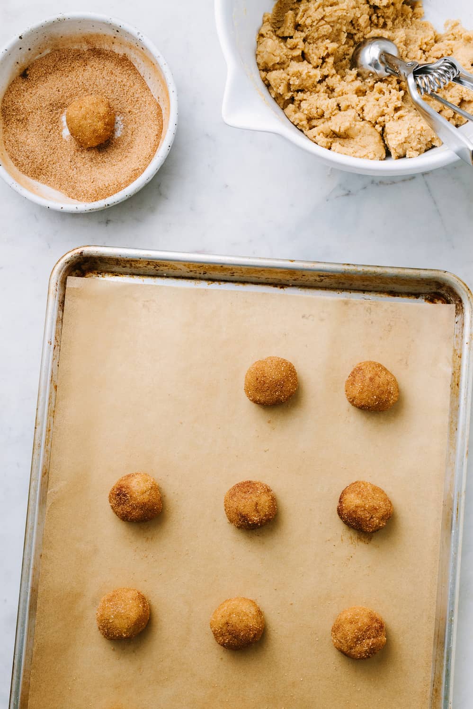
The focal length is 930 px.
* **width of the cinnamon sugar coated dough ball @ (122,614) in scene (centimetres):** 4
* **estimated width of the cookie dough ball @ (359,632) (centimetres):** 4
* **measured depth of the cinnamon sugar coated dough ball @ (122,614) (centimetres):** 68
